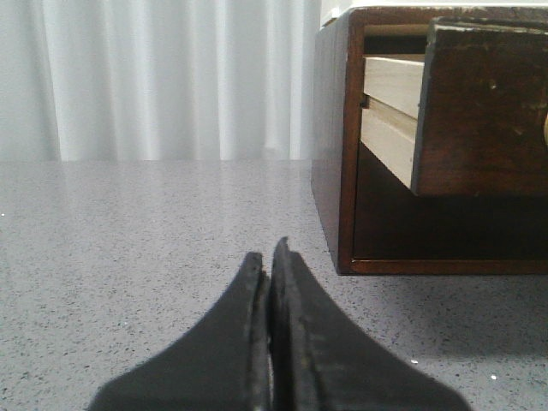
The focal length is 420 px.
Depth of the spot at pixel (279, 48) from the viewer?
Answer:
~71 cm
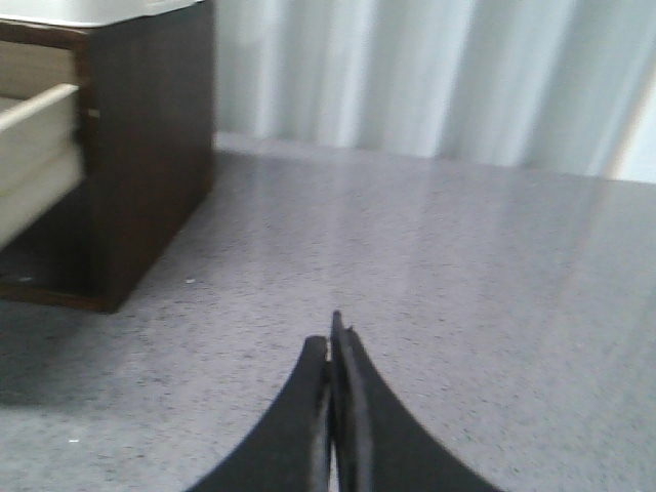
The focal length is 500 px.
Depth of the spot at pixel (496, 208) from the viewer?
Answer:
~65 cm
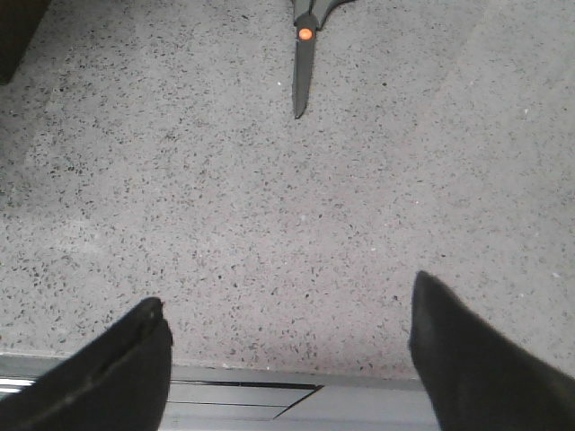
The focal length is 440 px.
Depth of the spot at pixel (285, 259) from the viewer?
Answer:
~27 cm
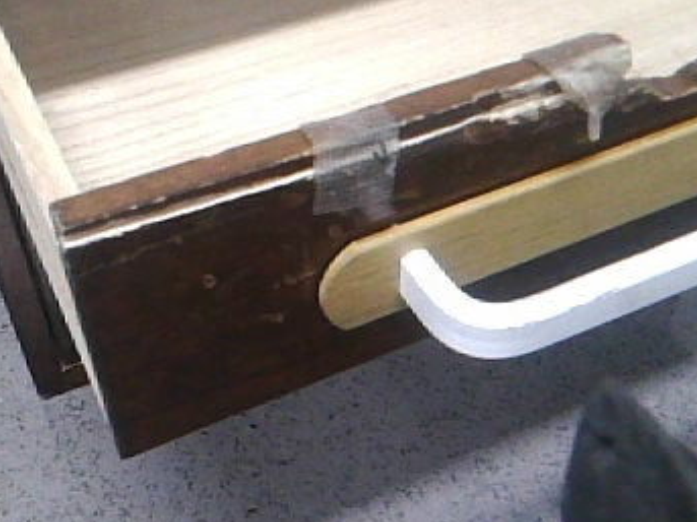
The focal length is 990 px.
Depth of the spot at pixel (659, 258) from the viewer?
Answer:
~23 cm
